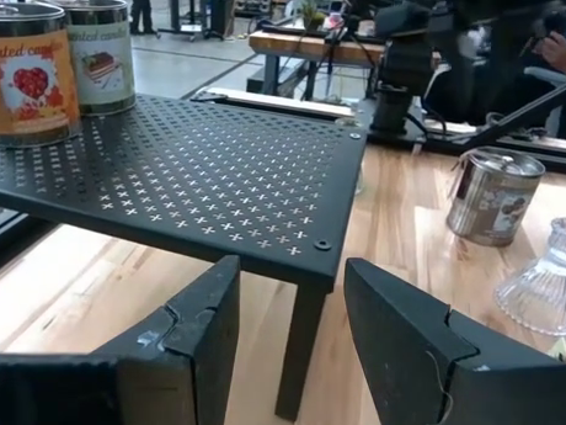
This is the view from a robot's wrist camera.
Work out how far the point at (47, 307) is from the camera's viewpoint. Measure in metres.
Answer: 0.337 m, roughly.
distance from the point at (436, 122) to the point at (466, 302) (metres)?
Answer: I get 0.517 m.
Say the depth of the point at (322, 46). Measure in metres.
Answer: Depth: 1.968 m.
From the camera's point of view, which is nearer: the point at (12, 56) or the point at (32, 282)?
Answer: The closer one is the point at (12, 56).
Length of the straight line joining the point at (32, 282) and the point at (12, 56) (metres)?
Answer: That's roughly 0.210 m.
